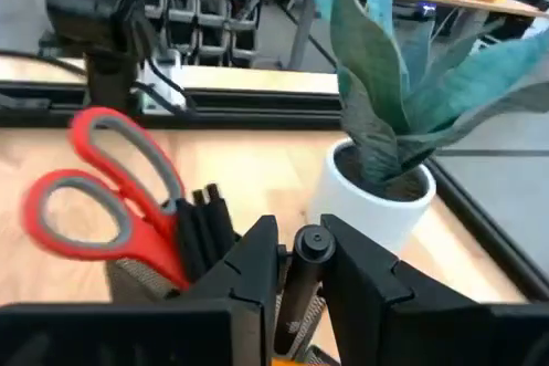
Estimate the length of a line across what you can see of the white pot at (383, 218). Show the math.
Physical span ~ 8.8 cm
Edges: (320, 177), (422, 214)
Span in the image = sqrt((422 - 320)**2 + (214 - 177)**2) = 109 px
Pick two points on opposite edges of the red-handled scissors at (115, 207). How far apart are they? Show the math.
Physical span ~ 6.6 cm
Edges: (101, 258), (138, 126)
Span in the image = sqrt((138 - 101)**2 + (258 - 126)**2) = 137 px
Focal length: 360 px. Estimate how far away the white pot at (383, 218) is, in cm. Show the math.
Depth = focal length * physical span / span in the image = 360 * 8.8 / 109 = 29.1 cm
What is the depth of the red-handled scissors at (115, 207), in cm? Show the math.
Depth = focal length * physical span / span in the image = 360 * 6.6 / 137 = 17.3 cm
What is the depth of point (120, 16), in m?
0.331
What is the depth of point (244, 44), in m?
2.080
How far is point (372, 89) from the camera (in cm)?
23.3
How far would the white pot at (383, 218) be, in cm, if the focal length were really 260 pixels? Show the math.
Depth = focal length * physical span / span in the image = 260 * 8.8 / 109 = 21.0 cm
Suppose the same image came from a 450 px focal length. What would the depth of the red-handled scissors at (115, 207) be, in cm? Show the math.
Depth = focal length * physical span / span in the image = 450 * 6.6 / 137 = 21.7 cm
